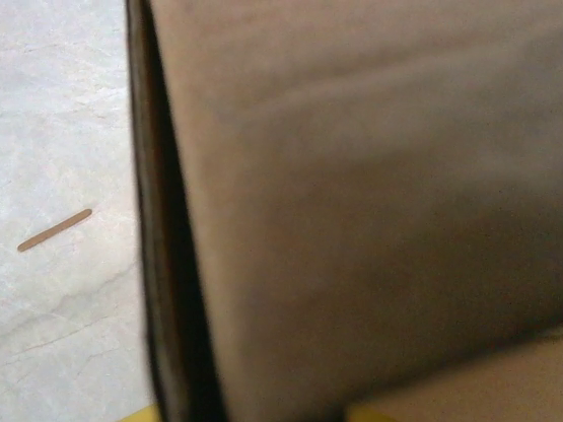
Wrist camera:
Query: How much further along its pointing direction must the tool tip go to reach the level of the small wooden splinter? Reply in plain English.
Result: About 4.9 inches along the axis.
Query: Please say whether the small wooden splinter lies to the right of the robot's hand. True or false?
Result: false
